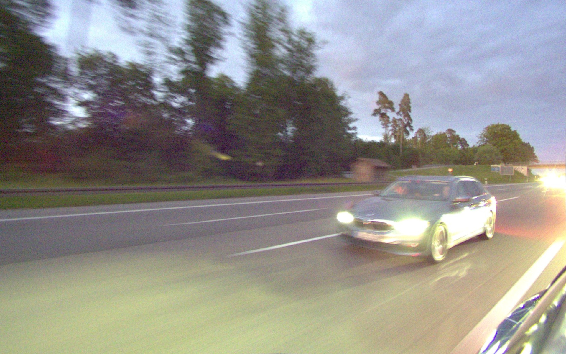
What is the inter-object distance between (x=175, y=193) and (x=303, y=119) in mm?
27732

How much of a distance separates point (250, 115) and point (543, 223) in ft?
104

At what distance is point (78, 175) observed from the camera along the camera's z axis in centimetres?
2561

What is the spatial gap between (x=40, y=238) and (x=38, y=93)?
152 feet

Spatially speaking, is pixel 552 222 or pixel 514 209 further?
pixel 514 209

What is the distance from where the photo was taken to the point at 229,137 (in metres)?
68.8

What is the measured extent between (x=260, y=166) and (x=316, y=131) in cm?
1057

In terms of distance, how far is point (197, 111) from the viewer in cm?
3578

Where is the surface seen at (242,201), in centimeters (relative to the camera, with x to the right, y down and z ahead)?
(-192, 140, 1514)

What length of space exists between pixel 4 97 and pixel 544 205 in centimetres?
5242

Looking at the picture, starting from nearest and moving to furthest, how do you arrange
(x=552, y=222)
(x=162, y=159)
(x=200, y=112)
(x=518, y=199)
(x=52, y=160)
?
(x=552, y=222) → (x=518, y=199) → (x=162, y=159) → (x=200, y=112) → (x=52, y=160)

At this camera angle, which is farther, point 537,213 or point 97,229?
point 537,213

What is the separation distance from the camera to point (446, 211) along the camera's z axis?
17.2 ft

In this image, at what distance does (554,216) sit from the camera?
35.2 feet

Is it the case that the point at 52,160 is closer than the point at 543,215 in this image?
No

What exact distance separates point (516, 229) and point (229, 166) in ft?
148

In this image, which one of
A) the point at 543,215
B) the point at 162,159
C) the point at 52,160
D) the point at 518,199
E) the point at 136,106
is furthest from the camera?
the point at 136,106

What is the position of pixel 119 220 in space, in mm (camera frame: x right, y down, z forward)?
(-4919, 1382, 9014)

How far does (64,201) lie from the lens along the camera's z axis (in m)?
13.4

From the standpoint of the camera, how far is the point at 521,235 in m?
7.30

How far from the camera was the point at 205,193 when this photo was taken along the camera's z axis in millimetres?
18330

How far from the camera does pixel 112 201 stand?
46.9 feet

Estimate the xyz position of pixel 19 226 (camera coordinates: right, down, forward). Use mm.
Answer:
(-6981, 1366, 7873)
